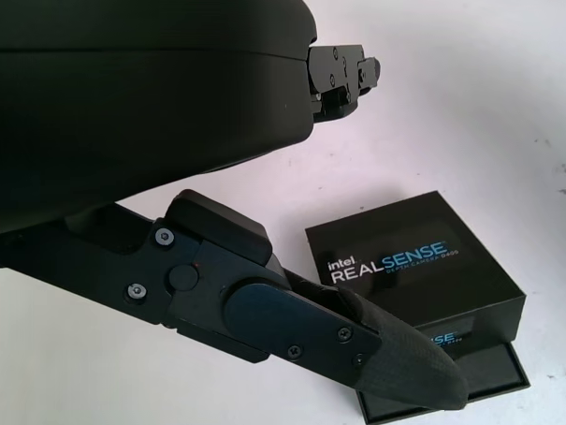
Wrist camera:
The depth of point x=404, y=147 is 29.1 centimeters.
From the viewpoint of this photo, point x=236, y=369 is 25.8 centimeters away.
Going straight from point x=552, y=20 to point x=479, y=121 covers 10.1 centimeters.
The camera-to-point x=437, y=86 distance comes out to 29.8 centimeters.
